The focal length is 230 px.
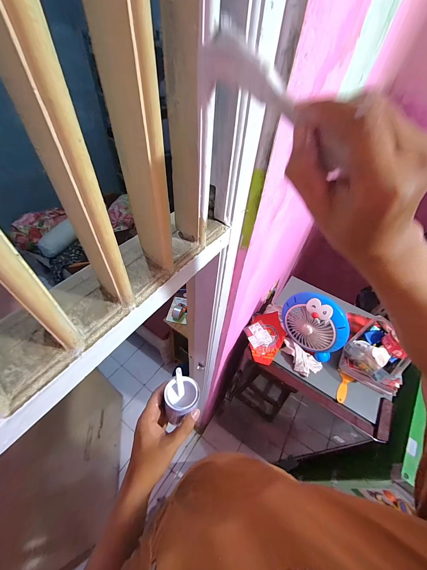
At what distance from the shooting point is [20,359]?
0.717ft

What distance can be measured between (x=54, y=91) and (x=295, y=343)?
943 mm

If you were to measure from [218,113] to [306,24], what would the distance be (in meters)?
0.113

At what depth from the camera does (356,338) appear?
82.8cm

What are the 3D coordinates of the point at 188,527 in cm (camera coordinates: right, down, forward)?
(-2.9, 28.1, 26.8)

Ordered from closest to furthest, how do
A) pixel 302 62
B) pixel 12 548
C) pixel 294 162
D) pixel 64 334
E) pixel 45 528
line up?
pixel 294 162
pixel 64 334
pixel 302 62
pixel 12 548
pixel 45 528

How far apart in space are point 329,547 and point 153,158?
38.8cm

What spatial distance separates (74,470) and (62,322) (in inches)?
55.34

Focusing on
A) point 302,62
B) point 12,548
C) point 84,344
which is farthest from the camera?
point 12,548

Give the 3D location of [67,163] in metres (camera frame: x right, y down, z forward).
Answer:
(-0.091, -0.076, 0.145)

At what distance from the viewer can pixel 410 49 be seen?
4.878ft

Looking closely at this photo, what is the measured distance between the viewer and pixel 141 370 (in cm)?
215.0

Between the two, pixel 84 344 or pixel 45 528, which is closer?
pixel 84 344

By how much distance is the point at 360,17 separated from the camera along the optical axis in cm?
35.0

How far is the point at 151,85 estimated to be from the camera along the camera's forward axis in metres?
0.163

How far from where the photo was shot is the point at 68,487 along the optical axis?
0.984m

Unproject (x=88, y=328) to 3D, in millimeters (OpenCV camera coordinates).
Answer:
(-130, 45, 242)

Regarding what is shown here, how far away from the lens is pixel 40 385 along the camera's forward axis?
0.211 m

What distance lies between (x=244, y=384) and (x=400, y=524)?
193.1cm

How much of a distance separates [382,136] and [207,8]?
6.34 inches

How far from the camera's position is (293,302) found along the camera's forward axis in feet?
2.833

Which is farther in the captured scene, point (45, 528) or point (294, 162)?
point (45, 528)

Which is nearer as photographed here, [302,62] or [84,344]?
[84,344]
